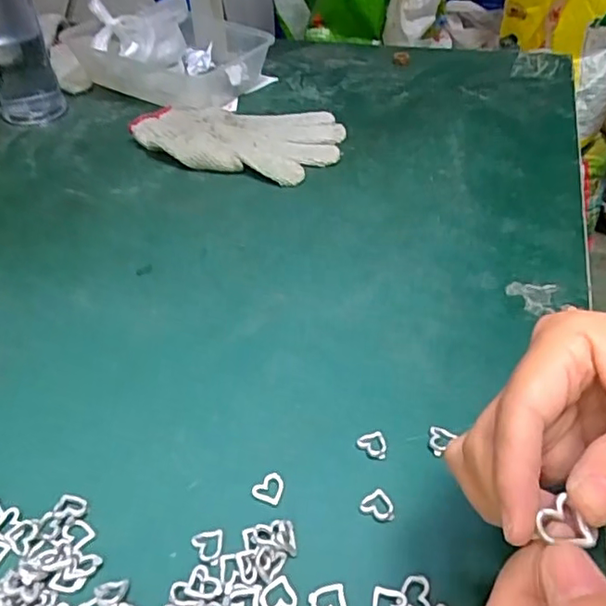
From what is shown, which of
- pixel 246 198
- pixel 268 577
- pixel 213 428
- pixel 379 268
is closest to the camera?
pixel 268 577

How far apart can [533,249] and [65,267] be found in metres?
0.351

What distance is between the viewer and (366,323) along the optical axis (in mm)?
368

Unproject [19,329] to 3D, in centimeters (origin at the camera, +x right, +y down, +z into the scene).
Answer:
(-19.1, 1.8, 38.4)

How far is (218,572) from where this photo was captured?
25.3cm

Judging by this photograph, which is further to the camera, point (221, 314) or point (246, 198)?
point (246, 198)

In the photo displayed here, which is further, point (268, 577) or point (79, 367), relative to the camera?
point (79, 367)

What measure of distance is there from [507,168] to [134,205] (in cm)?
32.9

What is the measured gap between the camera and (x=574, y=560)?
0.479 ft

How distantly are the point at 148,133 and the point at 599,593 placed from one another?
20.85 inches

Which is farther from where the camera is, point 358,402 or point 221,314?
point 221,314

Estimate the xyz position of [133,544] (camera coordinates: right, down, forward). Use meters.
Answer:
(-0.079, 0.113, 0.266)

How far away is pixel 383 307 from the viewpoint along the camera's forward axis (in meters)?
0.379

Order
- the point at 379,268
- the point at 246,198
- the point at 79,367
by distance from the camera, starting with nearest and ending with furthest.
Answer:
1. the point at 79,367
2. the point at 379,268
3. the point at 246,198

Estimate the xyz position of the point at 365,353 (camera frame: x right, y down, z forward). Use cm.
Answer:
(3.9, 3.1, 35.1)

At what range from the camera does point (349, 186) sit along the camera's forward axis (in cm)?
50.0

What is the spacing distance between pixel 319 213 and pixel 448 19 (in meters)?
1.343

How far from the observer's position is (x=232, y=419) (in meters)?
0.320

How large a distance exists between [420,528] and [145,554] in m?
0.128

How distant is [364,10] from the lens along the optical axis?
144.2cm

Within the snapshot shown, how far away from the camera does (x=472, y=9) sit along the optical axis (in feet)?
5.334

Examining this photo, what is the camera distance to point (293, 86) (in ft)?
2.241

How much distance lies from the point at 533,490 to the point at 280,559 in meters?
0.137
